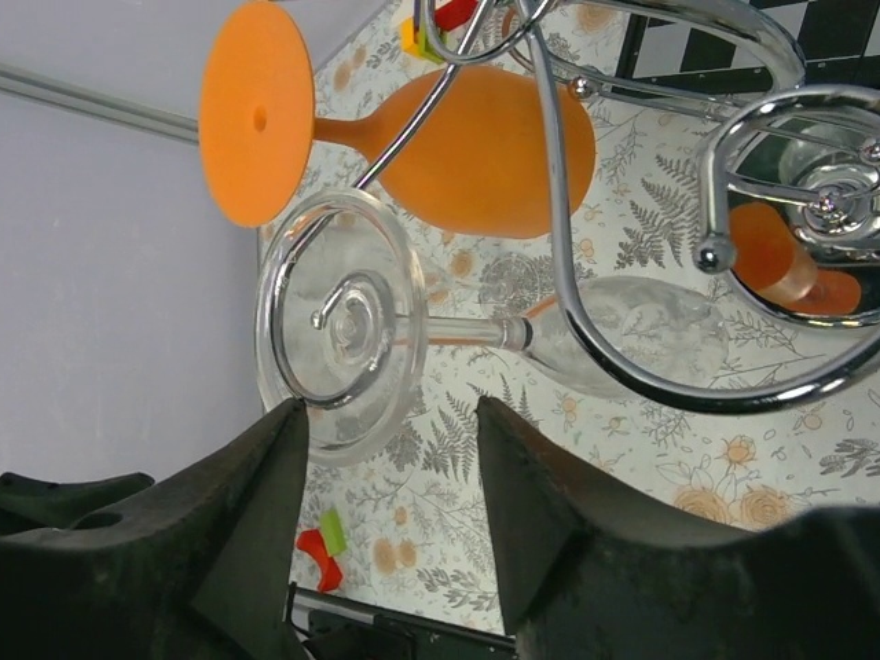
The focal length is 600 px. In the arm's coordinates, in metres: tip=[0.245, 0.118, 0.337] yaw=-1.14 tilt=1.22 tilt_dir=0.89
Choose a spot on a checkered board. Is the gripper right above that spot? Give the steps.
Checkered board: at (876, 41)
Spot straight below the gripper: (391, 409)
Gap right in the picture ≈ 0.049 m
Gap up in the picture ≈ 0.201 m
Picture right, in the arm's axes = (cos(yaw), sin(yaw)) = (cos(-1.14), sin(-1.14)) = (0.418, -0.909)
Picture up, in the arm's axes = (-sin(yaw), cos(yaw)) = (0.909, 0.418)
Move = gap right × picture right + gap up × picture up = 0.049 × (0.418, -0.909) + 0.201 × (0.909, 0.418) = (0.203, 0.039) m
Goal = tip + move = (0.245, 0.118) + (0.203, 0.039) = (0.448, 0.157) m
Distance to move = √(0.203² + 0.039²) = 0.207 m
Lined up (within 0.02 m)? 0.207 ≥ 0.02, so no
